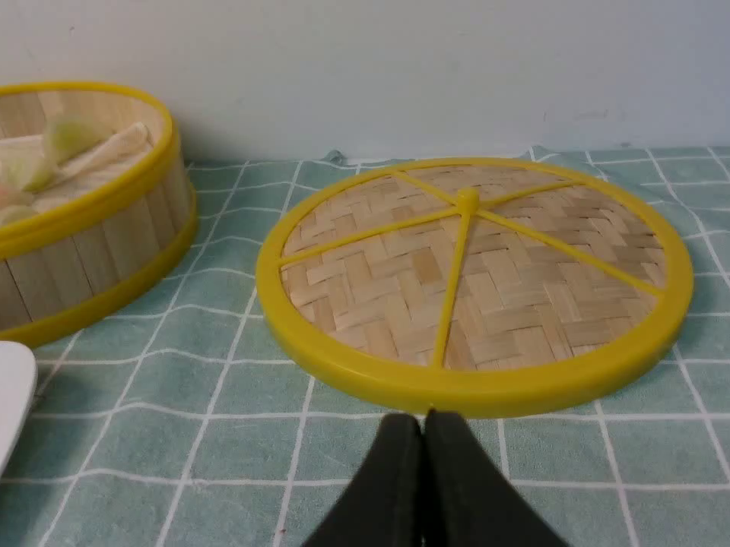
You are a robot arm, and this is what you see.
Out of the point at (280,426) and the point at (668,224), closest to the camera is the point at (280,426).
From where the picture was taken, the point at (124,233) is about 41.3 cm away.
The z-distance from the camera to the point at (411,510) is 8.4 cm.
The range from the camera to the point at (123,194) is 40.6 cm.
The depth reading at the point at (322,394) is 34.8 cm.
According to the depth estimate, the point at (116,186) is 40.3 cm from the camera.
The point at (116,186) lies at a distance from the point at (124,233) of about 2.8 cm.
